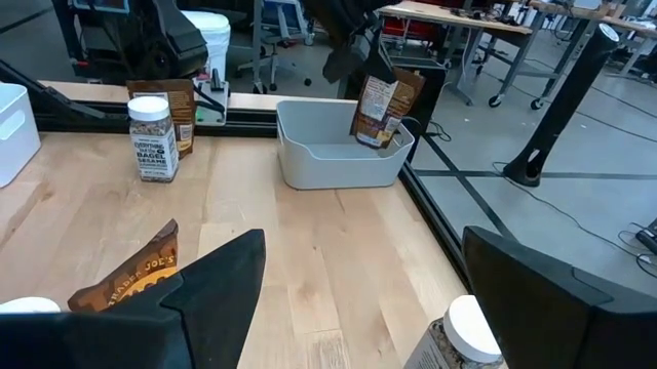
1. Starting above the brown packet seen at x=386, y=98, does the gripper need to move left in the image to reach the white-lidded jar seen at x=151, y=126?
yes
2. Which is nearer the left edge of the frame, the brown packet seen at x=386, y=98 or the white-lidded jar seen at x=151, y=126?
the white-lidded jar
